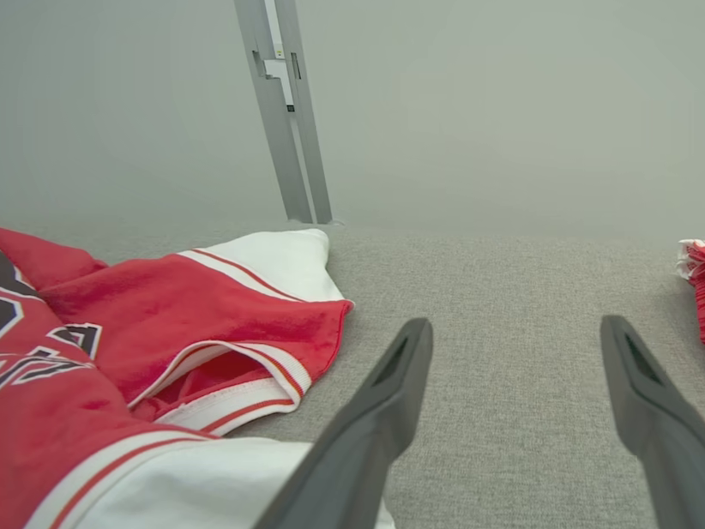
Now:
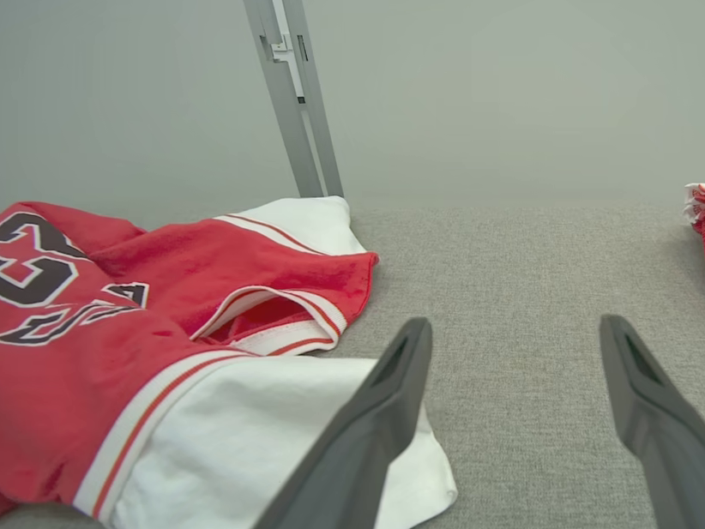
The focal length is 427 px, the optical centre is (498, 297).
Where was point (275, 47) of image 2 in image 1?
[268, 62]
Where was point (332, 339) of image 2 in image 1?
[293, 400]
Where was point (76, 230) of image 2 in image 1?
[30, 261]
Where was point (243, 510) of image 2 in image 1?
out of view
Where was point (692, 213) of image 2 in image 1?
[685, 269]
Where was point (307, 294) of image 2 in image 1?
[269, 349]
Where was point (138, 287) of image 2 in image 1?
[90, 329]
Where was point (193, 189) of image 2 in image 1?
[175, 201]
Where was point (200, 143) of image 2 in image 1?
[185, 155]
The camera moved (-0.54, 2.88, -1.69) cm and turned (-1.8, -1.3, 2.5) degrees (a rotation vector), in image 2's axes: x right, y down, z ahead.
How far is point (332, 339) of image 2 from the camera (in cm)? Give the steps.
Match in image 1: (293, 400)
Lens distortion: small
With the camera's turn undone = (293, 400) rotated by (1.8, 1.3, -2.5) degrees = (311, 393)
Parallax in y = 393 - 339 = 54 px
Pixels from centre = 393 - 297 = 96 px
Depth = (focal length * move down - pixels from centre * move ahead) / parallax = (427 * 2.88 - 96 * (-1.69)) / 54 = (1229.76 - (-162.24)) / 54 = 1392 / 54 = 25.8 cm
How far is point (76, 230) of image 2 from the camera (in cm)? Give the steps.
Match in image 1: (30, 261)
Lens distortion: too large to triangulate
Depth by eye ~ 28.6 cm
